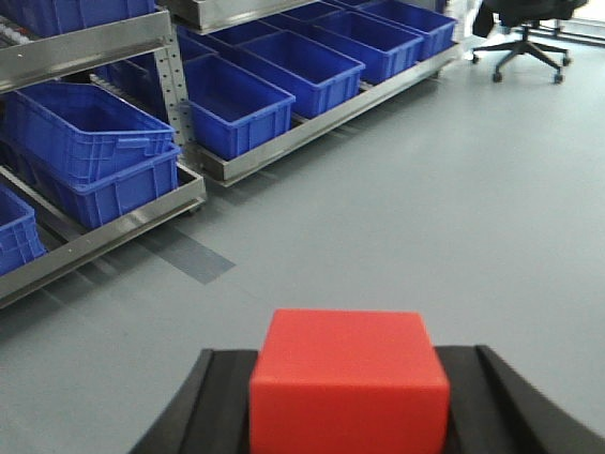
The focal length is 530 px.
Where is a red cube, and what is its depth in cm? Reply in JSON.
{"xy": [350, 388], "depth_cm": 8.7}
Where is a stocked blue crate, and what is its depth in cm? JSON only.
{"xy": [87, 144], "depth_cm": 151.3}
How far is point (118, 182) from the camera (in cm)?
163.3
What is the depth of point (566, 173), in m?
2.197
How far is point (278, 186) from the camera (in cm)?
217.0
